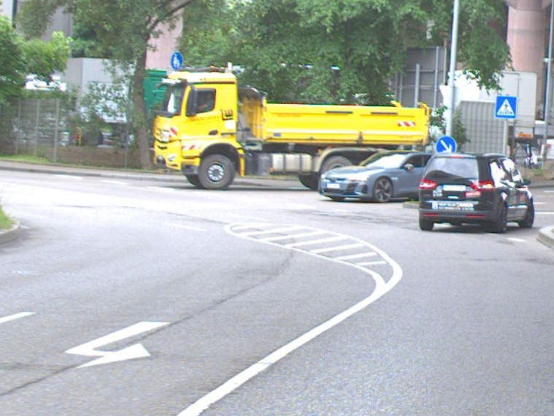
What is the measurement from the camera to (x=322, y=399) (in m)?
15.8

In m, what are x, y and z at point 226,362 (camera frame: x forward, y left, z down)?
(18.43, 0.37, 1.12)

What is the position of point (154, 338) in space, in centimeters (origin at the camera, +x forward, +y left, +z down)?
(2069, 101, 106)

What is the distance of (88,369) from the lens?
691 inches

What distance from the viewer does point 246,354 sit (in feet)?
63.2

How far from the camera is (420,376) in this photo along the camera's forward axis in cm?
1770

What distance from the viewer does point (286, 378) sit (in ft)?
56.5

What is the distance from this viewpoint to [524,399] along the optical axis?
634 inches

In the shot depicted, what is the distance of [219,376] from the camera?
1719cm

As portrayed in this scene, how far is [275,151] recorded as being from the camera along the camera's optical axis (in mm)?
73675

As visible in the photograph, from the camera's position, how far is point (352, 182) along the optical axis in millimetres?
68147

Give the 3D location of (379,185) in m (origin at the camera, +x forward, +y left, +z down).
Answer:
(67.84, -2.77, -0.59)
